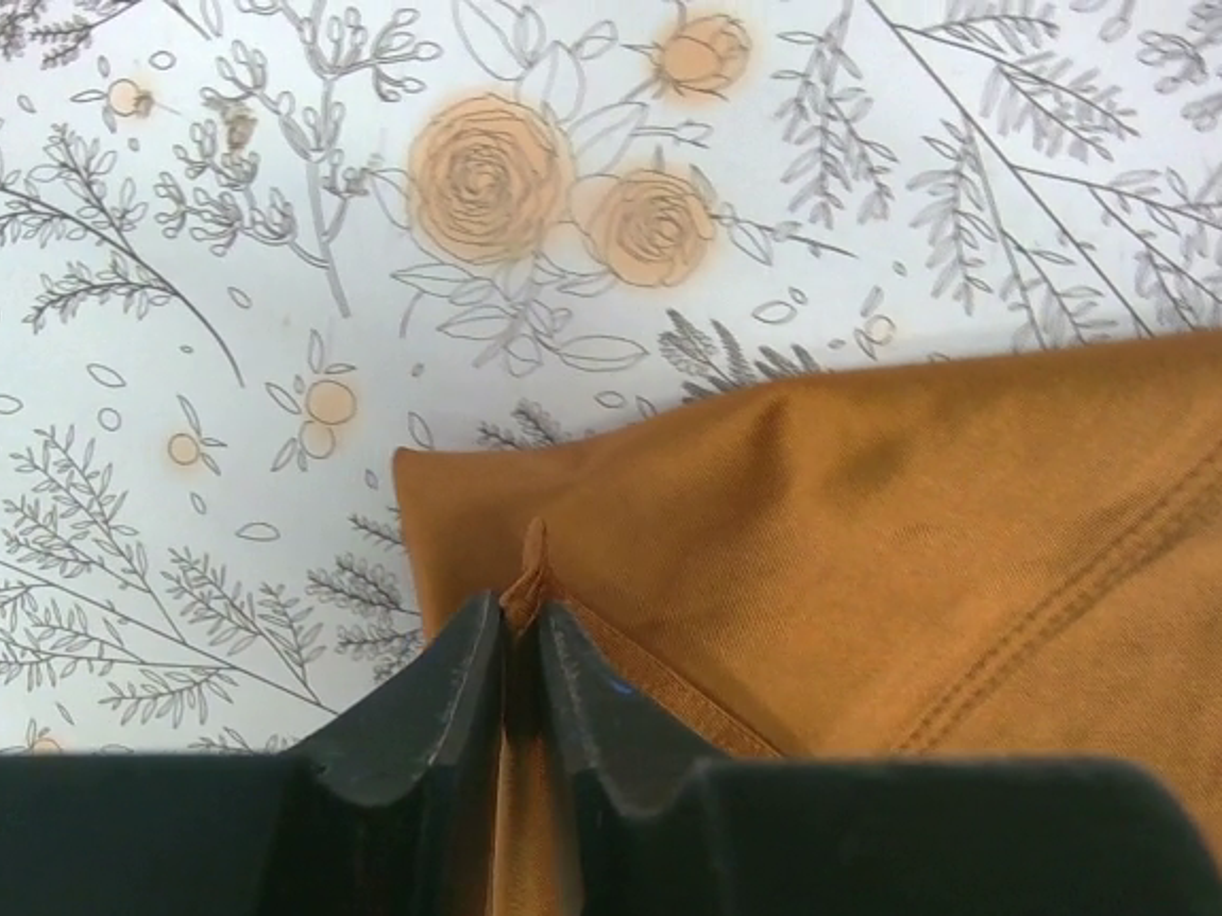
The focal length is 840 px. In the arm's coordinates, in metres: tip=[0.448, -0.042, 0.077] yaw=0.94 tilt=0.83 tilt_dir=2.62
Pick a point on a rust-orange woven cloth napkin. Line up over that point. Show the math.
Rust-orange woven cloth napkin: pixel (955, 557)
Where the gripper would land: (521, 613)
Gap right in the image: about 0.089 m
Gap up in the image: about 0.008 m
Image right, in the arm's axes = (cos(yaw), sin(yaw)) = (cos(0.94), sin(0.94)) = (0.590, 0.808)
Image up, in the arm's axes = (-sin(yaw), cos(yaw)) = (-0.808, 0.590)
Move = gap right * image right + gap up * image up = 0.089 * (0.590, 0.808) + 0.008 * (-0.808, 0.590) = (0.046, 0.077) m
Goal = tip + move = (0.448, -0.042) + (0.046, 0.077) = (0.494, 0.035) m
Distance to move = sqrt(0.046^2 + 0.077^2) = 0.090 m
Lined up already (within 0.02 m)? 0.090 >= 0.02, so no
